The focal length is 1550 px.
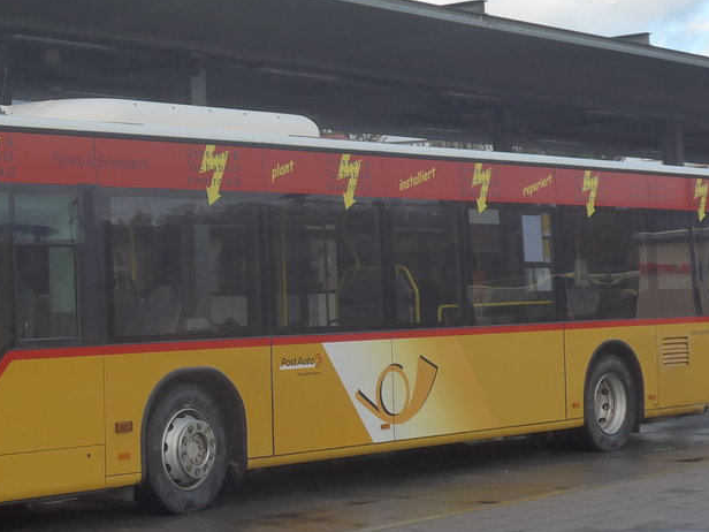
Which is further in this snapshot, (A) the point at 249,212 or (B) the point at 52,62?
(B) the point at 52,62

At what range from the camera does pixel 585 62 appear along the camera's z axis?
2667 centimetres

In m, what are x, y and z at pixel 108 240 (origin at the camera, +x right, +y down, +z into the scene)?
(-1.79, -0.19, 11.18)

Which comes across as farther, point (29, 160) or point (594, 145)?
point (594, 145)

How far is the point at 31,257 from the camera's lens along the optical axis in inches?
419

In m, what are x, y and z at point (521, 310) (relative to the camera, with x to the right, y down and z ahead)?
(1.61, 0.43, 15.16)

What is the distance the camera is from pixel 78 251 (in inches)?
432

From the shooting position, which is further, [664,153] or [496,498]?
[664,153]

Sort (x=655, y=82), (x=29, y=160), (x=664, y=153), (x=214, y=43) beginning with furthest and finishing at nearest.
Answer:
(x=664, y=153) → (x=655, y=82) → (x=214, y=43) → (x=29, y=160)

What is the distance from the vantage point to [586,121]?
35.8m

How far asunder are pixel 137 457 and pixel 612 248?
6.84 m

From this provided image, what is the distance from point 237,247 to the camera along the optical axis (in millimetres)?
12202

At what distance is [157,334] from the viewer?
37.6 feet

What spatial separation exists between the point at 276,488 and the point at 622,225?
505 cm

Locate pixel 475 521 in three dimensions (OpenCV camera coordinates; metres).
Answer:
(0.82, 1.74, 10.75)

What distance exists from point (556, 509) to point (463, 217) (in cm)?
398

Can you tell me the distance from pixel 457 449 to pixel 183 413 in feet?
20.6

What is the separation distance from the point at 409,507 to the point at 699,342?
643 centimetres

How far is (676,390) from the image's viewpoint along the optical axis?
56.5ft

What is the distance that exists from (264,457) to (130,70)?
44.5 feet

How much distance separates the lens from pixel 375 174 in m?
13.6

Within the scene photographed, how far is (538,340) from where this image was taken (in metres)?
15.3

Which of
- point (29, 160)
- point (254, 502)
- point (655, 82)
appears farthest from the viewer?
point (655, 82)
